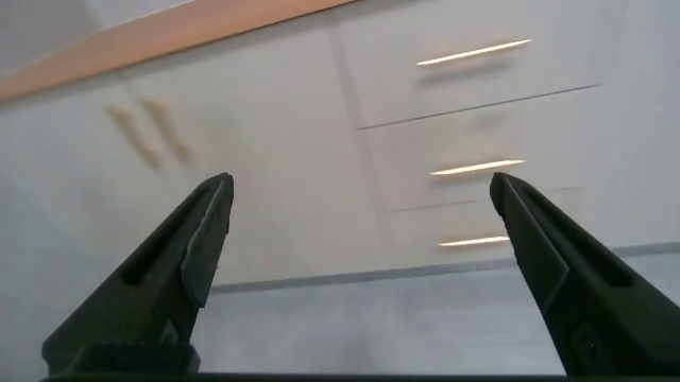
The distance of the counter at x=138, y=48 from the drawers at x=478, y=117 is about 0.621 meters.
The distance of the point at x=674, y=87 from the point at x=403, y=163 is about 0.477 meters.
The distance of the point at x=419, y=123 from the point at x=539, y=177 is about 0.294 meters.
